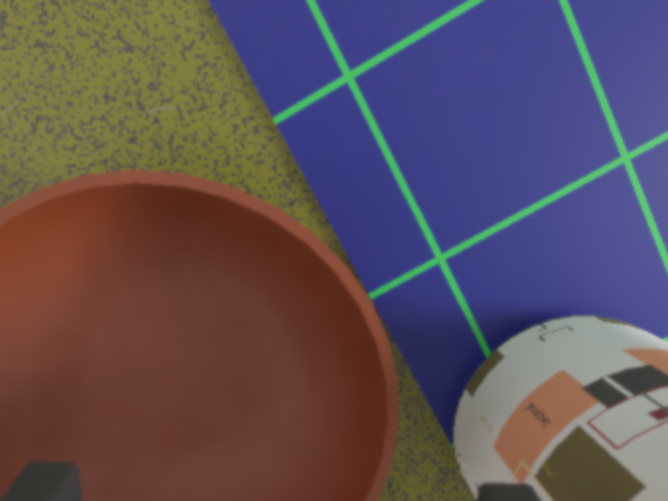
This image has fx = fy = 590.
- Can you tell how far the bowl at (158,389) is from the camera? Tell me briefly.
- 17.8 centimetres, roughly.
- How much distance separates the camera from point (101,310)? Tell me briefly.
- The camera is 17.2 centimetres from point (101,310).
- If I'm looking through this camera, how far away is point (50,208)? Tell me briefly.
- 13.9 centimetres or so.
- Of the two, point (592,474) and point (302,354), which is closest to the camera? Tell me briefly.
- Point (592,474).
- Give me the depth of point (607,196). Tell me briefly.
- 18.5 centimetres.
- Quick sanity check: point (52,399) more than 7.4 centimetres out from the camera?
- Yes.
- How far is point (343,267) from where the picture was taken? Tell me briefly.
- That's 14.3 centimetres.
